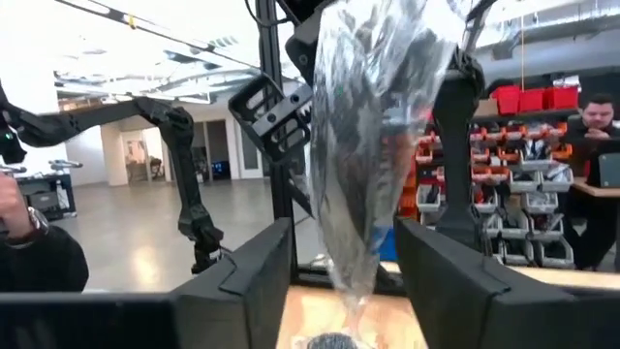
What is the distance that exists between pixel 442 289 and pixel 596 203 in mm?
2574

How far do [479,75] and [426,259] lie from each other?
1.737 feet

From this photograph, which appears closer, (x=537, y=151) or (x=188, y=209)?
(x=188, y=209)

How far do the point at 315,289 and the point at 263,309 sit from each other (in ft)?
2.137

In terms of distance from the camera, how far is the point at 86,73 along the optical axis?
15.554 feet

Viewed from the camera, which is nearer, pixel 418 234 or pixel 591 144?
pixel 418 234

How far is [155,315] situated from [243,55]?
5238mm

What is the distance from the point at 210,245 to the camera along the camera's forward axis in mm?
785

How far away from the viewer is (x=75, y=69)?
15.048ft

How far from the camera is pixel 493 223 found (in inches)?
77.28

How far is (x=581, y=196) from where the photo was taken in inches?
74.34

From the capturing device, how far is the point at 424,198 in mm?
2191

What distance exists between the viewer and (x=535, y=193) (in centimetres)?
183.6

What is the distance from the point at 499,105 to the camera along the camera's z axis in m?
1.918

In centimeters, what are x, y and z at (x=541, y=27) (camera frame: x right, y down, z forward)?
(274.2, -177.3, 370.0)

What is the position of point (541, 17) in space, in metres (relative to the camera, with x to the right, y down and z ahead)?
(2.711, -1.868, 3.659)

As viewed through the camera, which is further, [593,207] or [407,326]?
[593,207]
